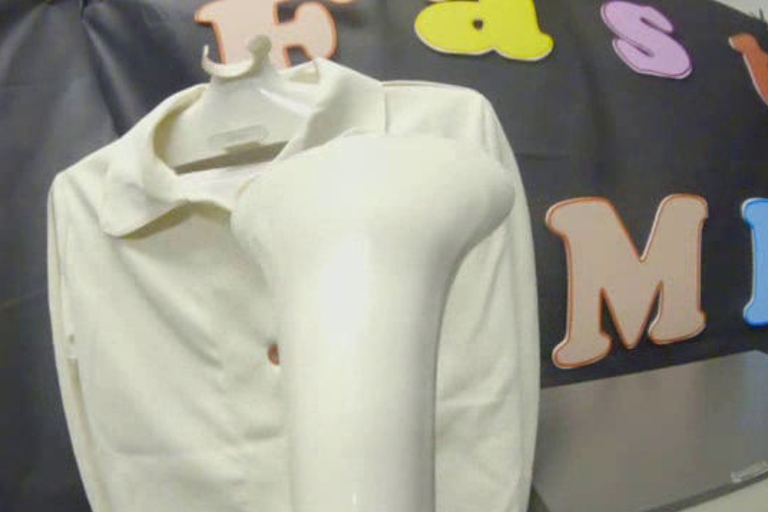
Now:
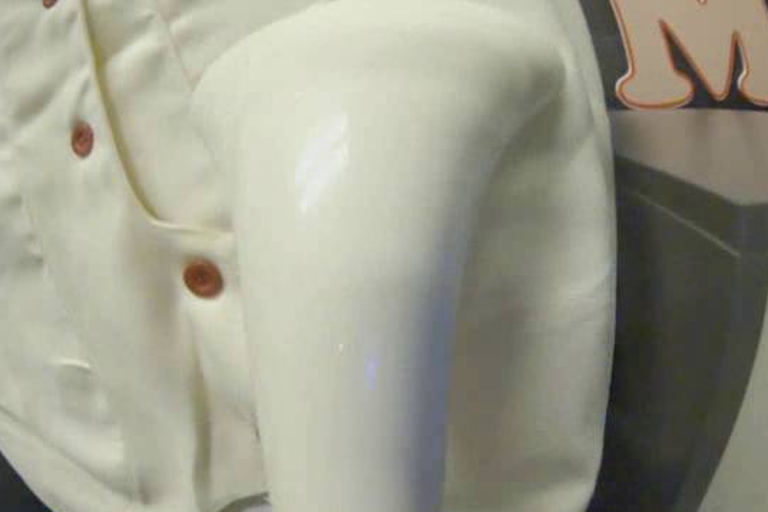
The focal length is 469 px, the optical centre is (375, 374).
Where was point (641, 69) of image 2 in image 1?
[574, 335]
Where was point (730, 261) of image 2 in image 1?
out of view
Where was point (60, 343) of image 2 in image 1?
out of view
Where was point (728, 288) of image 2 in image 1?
out of view
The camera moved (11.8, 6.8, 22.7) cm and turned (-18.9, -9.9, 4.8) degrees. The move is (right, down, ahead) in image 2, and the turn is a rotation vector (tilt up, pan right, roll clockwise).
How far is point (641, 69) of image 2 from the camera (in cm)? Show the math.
Match in image 1: (574, 335)
Lens distortion: too large to triangulate
Estimated depth ~ 31.3 cm
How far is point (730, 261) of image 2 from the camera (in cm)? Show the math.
Match in image 1: out of view, so can't triangulate
Estimated depth ~ 10.1 cm
